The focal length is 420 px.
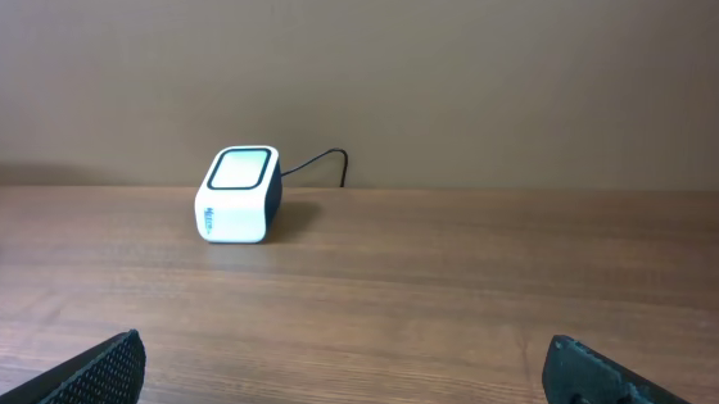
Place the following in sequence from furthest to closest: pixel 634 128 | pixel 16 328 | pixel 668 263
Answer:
1. pixel 634 128
2. pixel 668 263
3. pixel 16 328

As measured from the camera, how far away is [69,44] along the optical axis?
1.989ft

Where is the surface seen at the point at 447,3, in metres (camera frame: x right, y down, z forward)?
(0.107, -0.244, 0.512)

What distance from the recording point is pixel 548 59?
52.5 centimetres

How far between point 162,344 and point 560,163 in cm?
53.2

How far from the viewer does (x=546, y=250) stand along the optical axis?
45.9 cm

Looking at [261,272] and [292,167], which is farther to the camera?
[292,167]

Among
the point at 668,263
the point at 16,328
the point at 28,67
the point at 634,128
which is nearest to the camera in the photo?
the point at 16,328

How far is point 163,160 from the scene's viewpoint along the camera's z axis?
0.67 metres

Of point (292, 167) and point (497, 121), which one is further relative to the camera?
point (292, 167)

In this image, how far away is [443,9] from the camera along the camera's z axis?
1.690 feet

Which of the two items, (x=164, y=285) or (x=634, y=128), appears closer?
(x=164, y=285)

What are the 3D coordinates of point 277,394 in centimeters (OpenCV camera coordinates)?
(-6.0, 14.2, 30.5)

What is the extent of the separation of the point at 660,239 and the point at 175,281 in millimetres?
534

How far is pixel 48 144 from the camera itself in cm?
69.3

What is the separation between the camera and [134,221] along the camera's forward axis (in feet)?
1.89

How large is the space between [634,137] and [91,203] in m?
0.79

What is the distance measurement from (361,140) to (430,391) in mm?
384

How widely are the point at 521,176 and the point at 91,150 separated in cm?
69.1

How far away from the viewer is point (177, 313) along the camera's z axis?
393 mm

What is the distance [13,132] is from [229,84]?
0.42 metres

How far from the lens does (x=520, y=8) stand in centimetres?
50.3

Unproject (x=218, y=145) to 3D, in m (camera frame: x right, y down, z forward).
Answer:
(-0.221, -0.089, 0.646)
